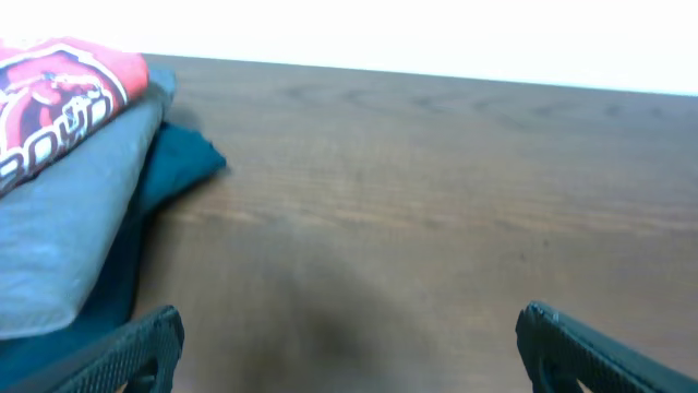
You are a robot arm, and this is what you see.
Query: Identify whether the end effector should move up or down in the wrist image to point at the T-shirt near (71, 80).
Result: up
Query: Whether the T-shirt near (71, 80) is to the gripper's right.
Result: no
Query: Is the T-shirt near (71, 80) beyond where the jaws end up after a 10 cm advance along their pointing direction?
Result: yes
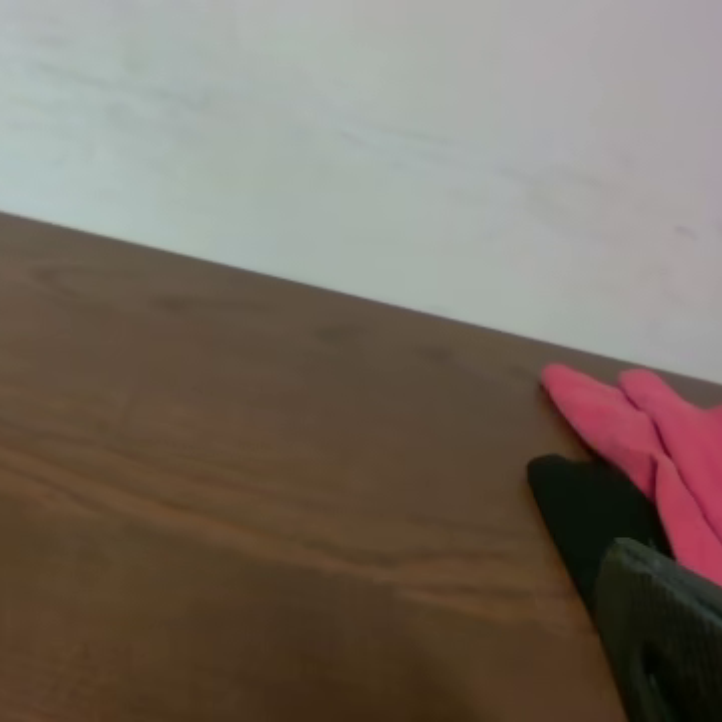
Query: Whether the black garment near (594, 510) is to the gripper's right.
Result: yes
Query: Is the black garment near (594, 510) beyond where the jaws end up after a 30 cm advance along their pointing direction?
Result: no
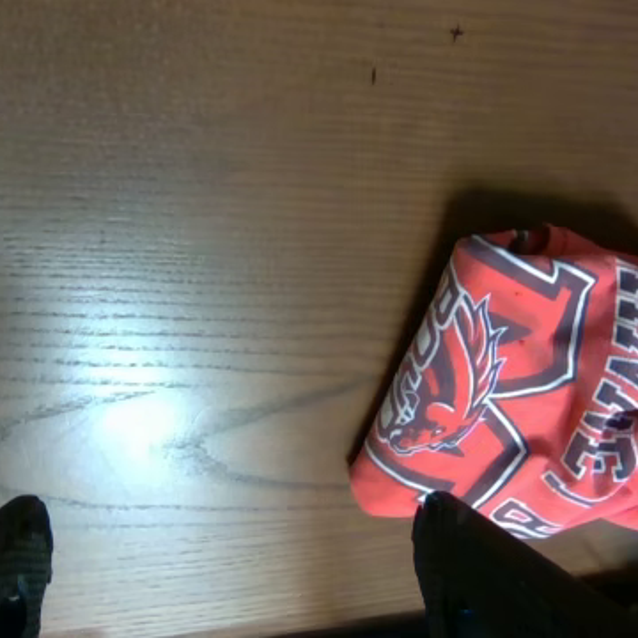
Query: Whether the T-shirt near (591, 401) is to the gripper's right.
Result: yes
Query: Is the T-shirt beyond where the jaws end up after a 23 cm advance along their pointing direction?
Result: no
